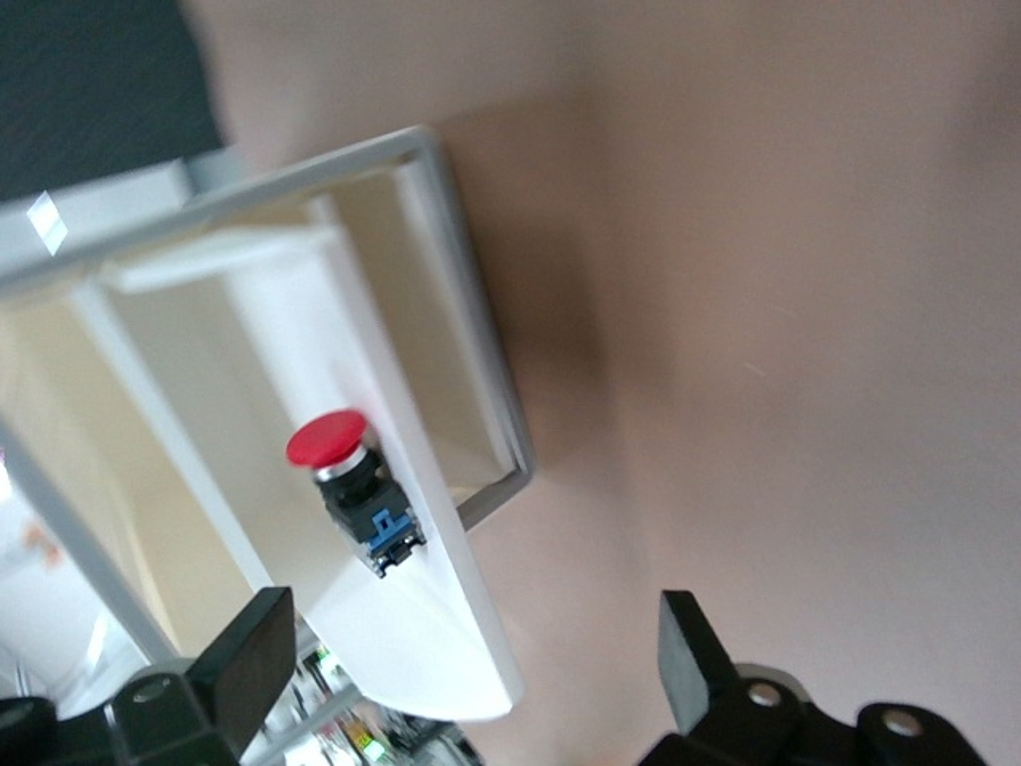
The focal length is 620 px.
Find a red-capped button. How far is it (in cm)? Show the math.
Location: (327, 439)
Edges: (288, 460), (365, 421)
Size in the image = √((365 − 288)² + (460 − 421)²) = 86 px
Physical size ≈ 4.0 cm
Distance from the camera = focal length × physical size ÷ size in the image = 620 × 4.0 ÷ 86 = 28.8 cm
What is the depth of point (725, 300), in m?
0.287
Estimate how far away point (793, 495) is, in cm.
30.9
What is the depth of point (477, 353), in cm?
45.8
